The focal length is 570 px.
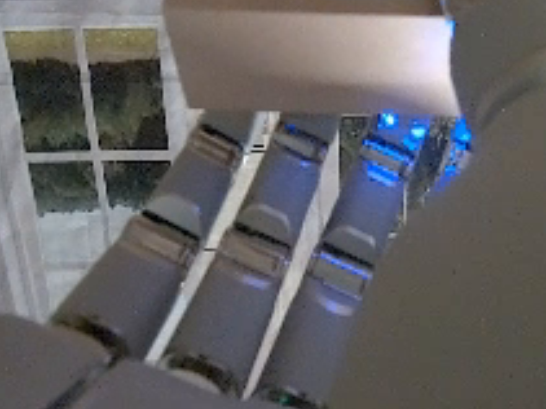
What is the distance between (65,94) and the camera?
0.683 metres

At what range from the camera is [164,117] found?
0.670 m

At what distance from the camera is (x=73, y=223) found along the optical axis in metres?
0.716

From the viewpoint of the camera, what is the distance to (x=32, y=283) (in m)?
0.742
